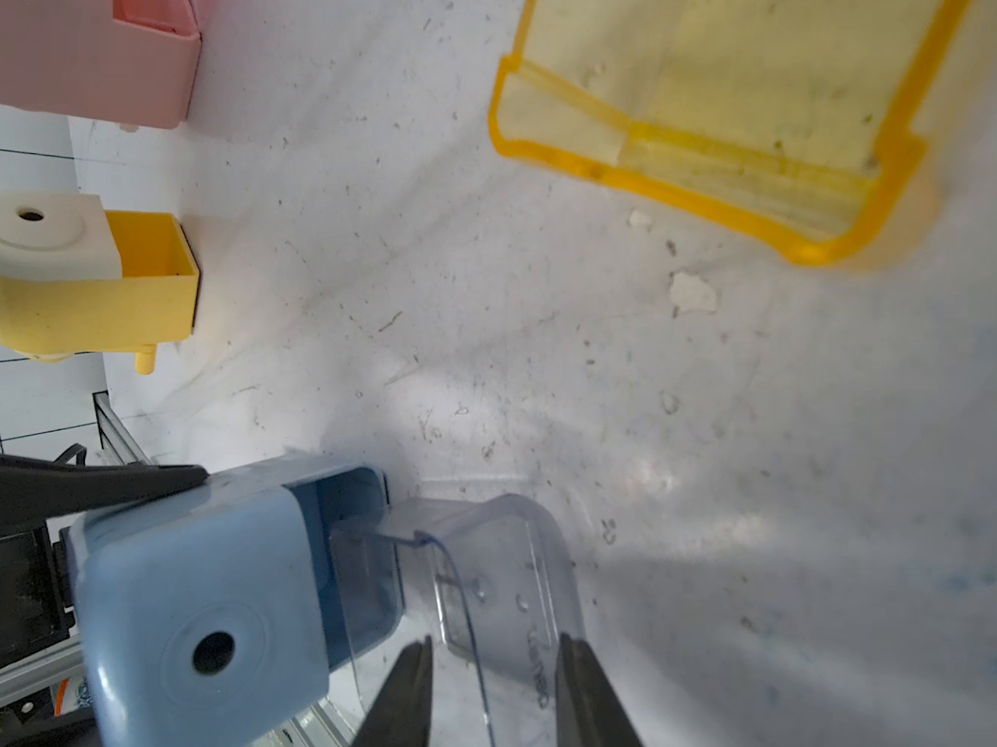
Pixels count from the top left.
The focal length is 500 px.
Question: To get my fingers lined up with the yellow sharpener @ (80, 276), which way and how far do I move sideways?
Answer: 7.3 inches left

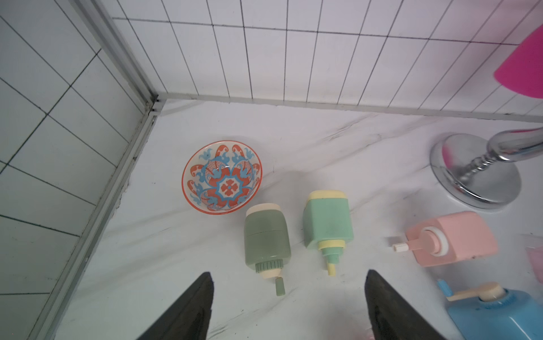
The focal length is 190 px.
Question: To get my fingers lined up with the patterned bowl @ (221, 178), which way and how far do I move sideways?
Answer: 4.1 inches left

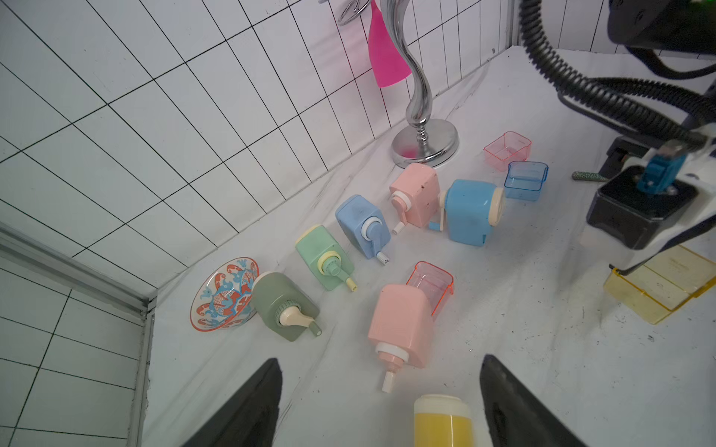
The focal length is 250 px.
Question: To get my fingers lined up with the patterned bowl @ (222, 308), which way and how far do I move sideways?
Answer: 9.9 inches left

